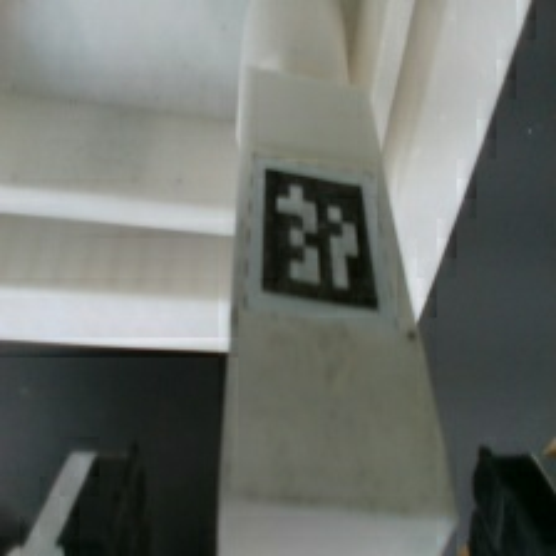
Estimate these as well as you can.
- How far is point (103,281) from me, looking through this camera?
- 14.7 cm
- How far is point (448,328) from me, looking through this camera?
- 21.0 cm
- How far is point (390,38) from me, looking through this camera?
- 10.2 cm
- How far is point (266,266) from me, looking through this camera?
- 6.8 cm
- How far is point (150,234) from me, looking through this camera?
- 15.2 cm
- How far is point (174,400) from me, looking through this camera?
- 24.3 cm
